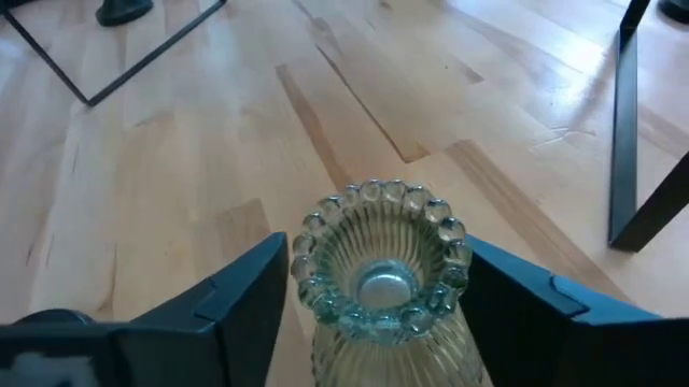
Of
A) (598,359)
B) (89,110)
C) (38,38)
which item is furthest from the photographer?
(38,38)

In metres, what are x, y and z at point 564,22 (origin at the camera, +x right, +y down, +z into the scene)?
(0.177, -0.136, 0.279)

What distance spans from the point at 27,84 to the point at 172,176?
0.258 m

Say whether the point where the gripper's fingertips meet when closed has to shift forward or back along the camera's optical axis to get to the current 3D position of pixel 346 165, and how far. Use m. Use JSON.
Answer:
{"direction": "forward", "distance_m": 0.107}

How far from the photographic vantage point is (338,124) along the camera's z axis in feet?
0.790

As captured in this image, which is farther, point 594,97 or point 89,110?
point 89,110

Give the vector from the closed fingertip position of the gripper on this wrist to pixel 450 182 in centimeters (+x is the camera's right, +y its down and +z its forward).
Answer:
(4.9, -2.4, 8.6)

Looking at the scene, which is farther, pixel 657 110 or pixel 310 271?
pixel 657 110

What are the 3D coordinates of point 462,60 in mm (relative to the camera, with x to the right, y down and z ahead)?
(90, -99, 266)

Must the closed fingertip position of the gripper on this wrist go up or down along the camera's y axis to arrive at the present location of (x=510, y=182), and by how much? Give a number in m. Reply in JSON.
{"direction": "up", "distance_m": 0.024}

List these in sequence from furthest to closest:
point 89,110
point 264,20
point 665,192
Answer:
point 264,20 > point 89,110 > point 665,192

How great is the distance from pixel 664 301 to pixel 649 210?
4.0 centimetres

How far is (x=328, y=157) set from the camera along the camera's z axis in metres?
0.223

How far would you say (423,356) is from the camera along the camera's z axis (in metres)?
0.090

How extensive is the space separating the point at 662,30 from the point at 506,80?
124mm

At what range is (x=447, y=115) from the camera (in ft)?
0.753

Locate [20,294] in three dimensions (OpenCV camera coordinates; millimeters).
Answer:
(-183, 58, 198)

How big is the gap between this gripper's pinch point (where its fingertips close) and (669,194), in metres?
0.109

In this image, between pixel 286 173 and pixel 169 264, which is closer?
pixel 169 264

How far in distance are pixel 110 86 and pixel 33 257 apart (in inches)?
6.98

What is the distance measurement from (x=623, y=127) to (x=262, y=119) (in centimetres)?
22.8

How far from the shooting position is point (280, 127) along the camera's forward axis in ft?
0.816

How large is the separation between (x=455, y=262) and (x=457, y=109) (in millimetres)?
173

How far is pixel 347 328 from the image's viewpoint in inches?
3.05

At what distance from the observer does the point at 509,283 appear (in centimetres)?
7.6

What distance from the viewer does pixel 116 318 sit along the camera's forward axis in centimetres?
17.8

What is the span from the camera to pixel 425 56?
27.7 centimetres
